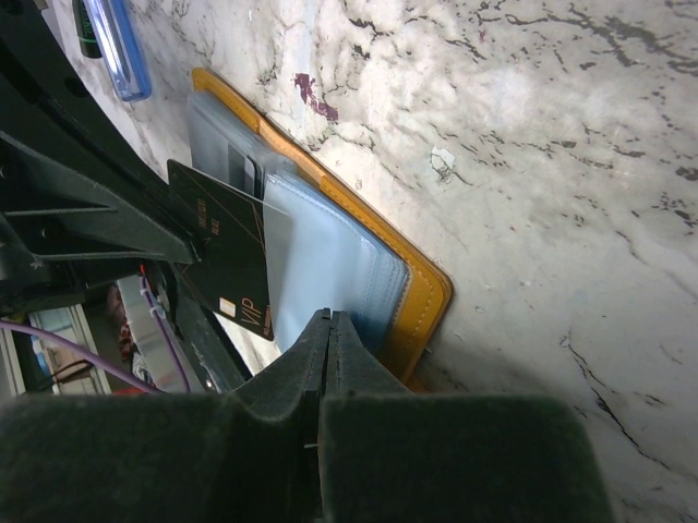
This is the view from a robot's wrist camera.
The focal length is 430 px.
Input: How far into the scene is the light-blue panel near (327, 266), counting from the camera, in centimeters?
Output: Around 14.7 cm.
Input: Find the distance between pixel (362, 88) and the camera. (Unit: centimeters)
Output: It's roughly 11.7 cm from the lens.
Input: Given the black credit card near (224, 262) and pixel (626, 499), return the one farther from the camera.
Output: It's the black credit card near (224, 262).
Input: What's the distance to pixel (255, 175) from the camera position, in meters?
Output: 0.161 m, roughly.
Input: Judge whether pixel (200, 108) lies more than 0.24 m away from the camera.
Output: no
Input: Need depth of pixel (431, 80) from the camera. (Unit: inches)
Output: It's 3.9 in away.
